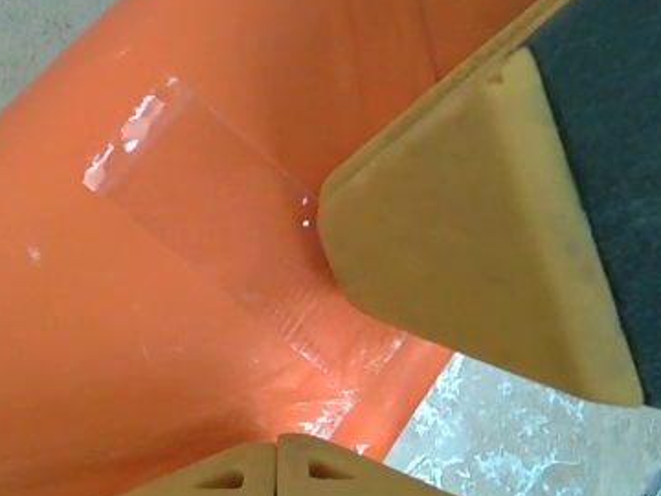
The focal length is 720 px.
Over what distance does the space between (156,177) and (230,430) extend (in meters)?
0.03

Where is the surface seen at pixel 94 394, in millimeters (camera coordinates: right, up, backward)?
(-28, -18, -85)

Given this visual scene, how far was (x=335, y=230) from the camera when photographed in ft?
0.30

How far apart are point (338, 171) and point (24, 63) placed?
0.18 meters

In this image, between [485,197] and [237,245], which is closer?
[485,197]

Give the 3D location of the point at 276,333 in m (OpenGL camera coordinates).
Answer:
(-0.007, -0.011, -0.096)

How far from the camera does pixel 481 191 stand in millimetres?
70

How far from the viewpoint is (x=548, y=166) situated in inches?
2.57

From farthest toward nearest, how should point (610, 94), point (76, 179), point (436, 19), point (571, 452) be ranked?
point (571, 452)
point (436, 19)
point (76, 179)
point (610, 94)

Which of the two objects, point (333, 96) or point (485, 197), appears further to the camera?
point (333, 96)

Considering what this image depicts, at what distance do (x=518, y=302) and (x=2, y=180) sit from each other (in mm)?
60

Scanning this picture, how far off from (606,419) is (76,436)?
0.27m

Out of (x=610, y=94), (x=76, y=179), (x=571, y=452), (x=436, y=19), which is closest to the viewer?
(x=610, y=94)

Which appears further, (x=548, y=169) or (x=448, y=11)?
(x=448, y=11)

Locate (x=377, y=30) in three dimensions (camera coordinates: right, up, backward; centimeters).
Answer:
(0.7, 3.3, -10.9)

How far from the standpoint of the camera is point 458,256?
7.6 cm

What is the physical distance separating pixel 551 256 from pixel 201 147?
48mm

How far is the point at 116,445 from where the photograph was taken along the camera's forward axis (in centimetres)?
8.6

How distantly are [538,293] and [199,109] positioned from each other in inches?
1.97

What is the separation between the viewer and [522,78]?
0.210 ft

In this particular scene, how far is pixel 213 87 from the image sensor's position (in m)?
0.10

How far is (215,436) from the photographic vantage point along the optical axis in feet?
0.30

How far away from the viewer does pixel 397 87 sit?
0.11m
